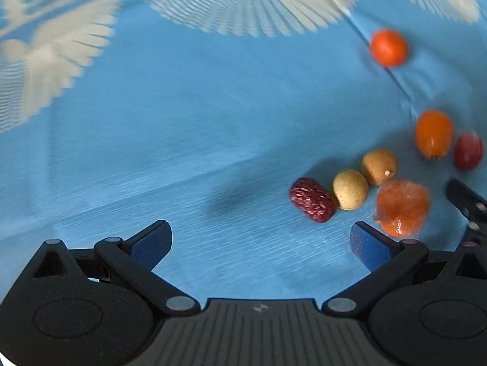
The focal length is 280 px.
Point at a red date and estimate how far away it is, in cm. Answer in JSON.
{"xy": [312, 200], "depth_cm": 16.2}
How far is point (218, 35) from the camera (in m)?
0.23
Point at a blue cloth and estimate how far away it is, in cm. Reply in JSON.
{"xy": [160, 139], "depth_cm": 18.5}
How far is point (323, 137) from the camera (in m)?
0.19
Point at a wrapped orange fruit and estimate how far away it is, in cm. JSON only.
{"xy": [402, 206], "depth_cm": 14.8}
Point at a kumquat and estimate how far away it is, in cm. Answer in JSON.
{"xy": [433, 133], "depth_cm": 18.3}
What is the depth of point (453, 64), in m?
0.24
